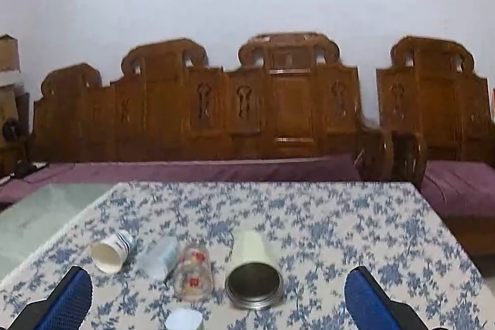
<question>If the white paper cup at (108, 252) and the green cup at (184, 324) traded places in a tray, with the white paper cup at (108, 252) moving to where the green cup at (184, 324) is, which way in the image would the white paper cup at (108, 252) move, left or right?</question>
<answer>right</answer>
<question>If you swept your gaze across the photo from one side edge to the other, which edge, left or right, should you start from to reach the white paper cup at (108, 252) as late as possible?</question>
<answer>right</answer>
